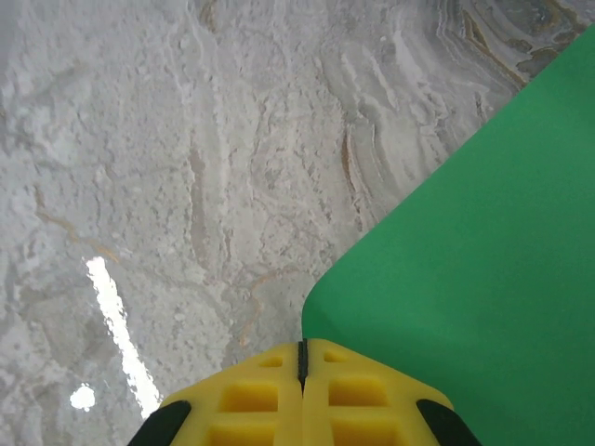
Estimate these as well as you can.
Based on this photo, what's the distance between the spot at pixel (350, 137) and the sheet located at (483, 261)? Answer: ~6.5 centimeters
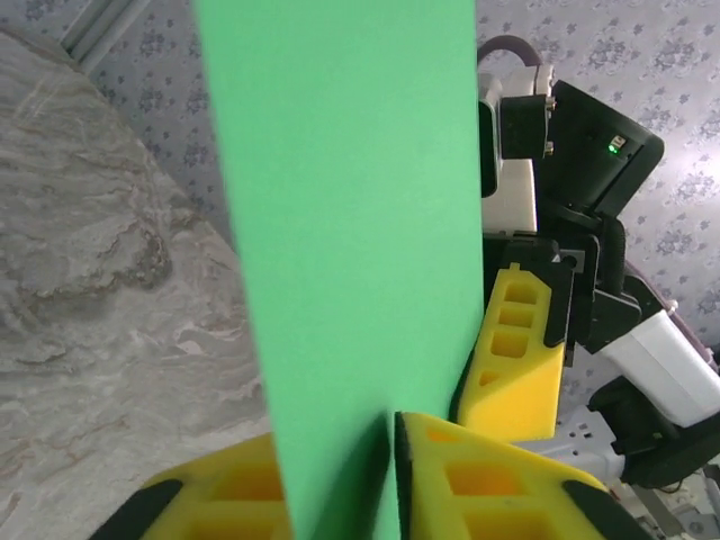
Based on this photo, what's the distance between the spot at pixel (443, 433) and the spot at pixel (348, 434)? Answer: ~1.7 centimeters
